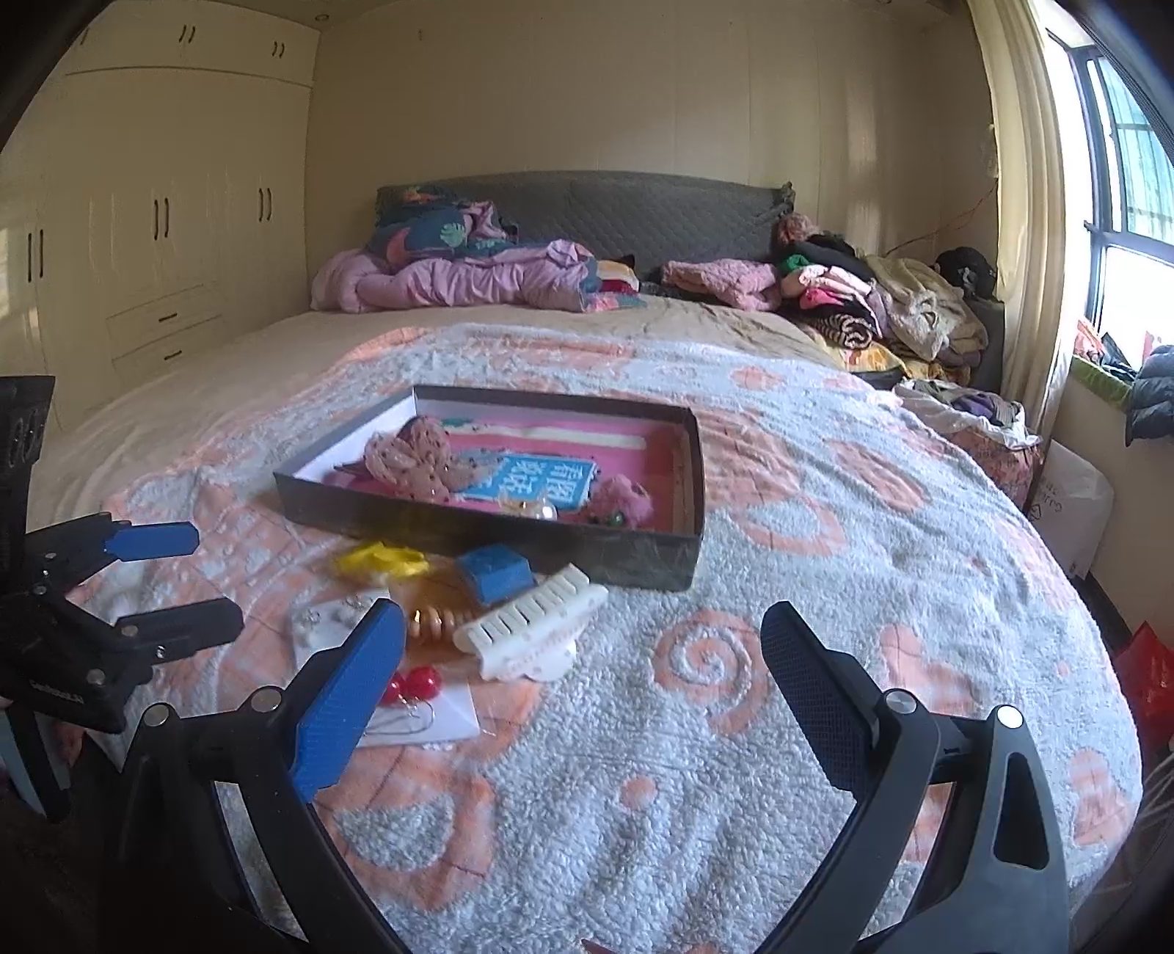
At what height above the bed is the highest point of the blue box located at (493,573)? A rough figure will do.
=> ~36 mm
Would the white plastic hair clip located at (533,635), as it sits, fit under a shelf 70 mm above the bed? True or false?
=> true
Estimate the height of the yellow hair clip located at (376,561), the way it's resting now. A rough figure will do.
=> ~30 mm
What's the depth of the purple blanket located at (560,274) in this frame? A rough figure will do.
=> ~1279 mm
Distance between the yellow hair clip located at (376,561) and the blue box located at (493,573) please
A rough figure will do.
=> ~73 mm
